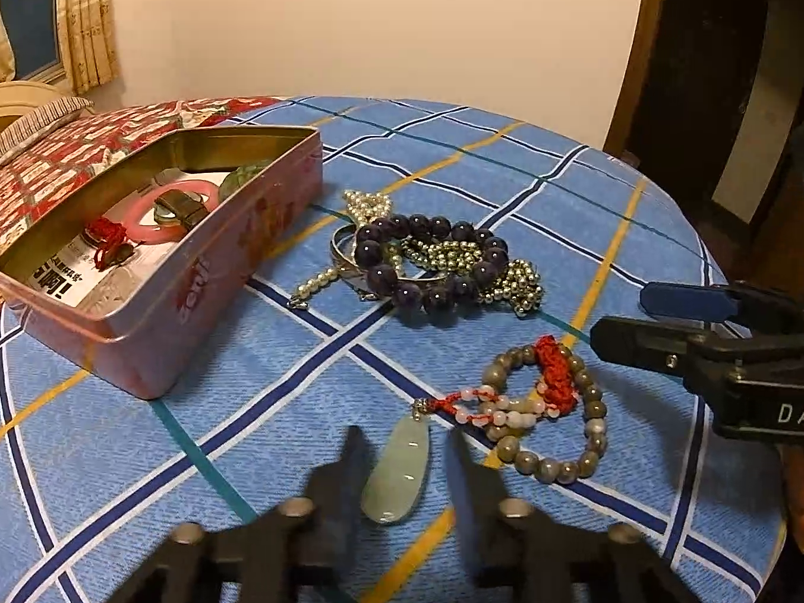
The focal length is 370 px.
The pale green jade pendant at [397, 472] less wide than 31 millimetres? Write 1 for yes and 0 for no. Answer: 1
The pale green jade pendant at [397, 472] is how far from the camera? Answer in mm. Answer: about 114 millimetres
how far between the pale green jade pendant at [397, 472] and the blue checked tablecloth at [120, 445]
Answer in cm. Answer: about 10.9 centimetres
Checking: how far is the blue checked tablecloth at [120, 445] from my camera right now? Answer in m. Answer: about 0.108 metres
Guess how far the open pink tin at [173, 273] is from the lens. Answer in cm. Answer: about 11.7 centimetres
